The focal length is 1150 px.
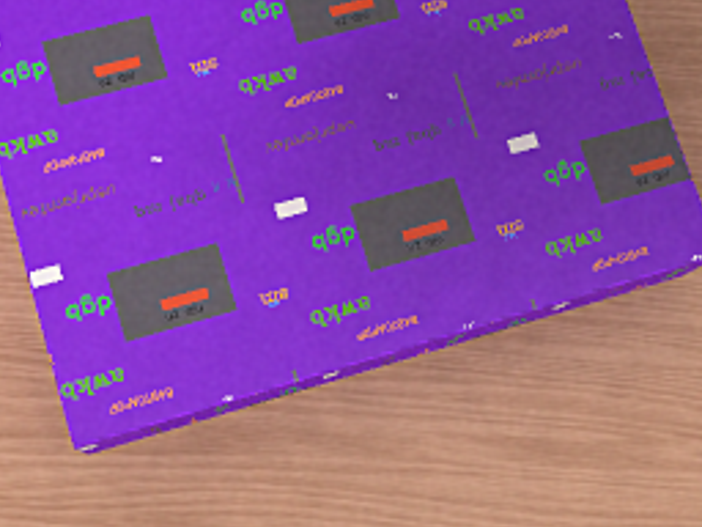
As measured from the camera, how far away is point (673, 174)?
0.372 m

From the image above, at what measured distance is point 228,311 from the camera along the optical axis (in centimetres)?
35.0

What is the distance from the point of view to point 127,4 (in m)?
0.369

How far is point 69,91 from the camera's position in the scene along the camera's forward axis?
0.361m

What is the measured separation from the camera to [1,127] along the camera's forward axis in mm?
356

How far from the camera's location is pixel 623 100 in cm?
37.6

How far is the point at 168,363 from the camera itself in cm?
34.5

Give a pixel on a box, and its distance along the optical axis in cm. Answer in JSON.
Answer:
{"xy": [324, 135], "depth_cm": 36.5}
